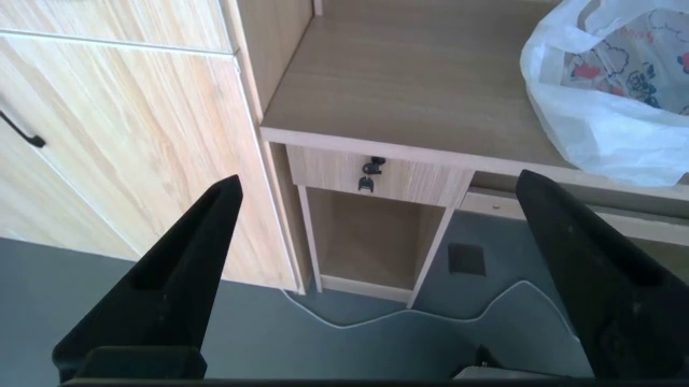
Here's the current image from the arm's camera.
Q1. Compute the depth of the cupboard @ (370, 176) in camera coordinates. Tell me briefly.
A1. It's roughly 55.5cm from the lens.

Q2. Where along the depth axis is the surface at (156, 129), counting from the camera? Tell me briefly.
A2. About 55.1cm.

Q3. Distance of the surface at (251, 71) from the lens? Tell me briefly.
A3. I'd say 44.9cm.

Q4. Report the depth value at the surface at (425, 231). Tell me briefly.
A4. I'd say 86.4cm.

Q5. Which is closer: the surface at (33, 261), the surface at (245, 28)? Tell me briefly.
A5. The surface at (245, 28), by the look of it.

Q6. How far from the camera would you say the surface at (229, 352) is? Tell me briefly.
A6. The depth is 98.9cm.

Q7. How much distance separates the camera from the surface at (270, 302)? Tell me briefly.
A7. It's roughly 107.4cm from the lens.

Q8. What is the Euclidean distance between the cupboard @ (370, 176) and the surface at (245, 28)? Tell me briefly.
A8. It's about 27.3cm.

